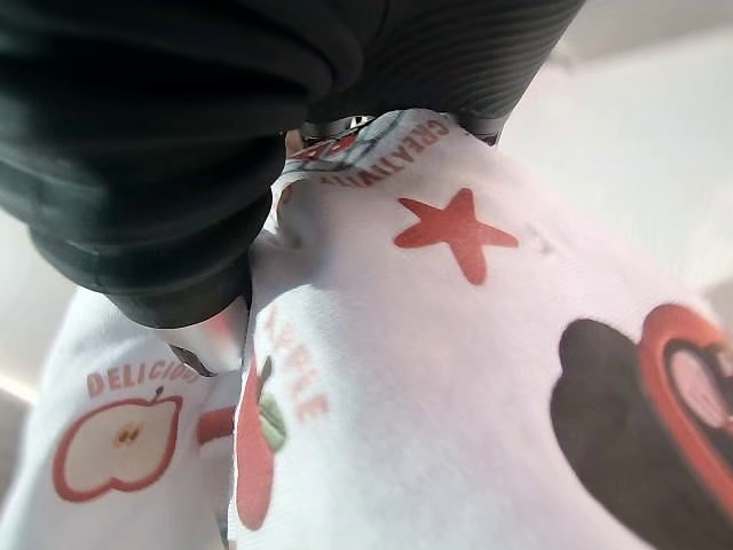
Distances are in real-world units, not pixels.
The spot at pixel (495, 418) lies at a distance from the spot at pixel (609, 516) of about two centimetres.
The actual distance between the spot at pixel (711, 251) and the spot at pixel (373, 179) is close to thirty-five centimetres.
The spot at pixel (616, 437) is at a depth of seven centimetres.
The spot at pixel (609, 516) sits six centimetres from the camera.
Looking through the camera, the spot at pixel (401, 363) is about seven centimetres away.
The distance from the spot at pixel (401, 363) to the spot at pixel (616, 437) is four centimetres.
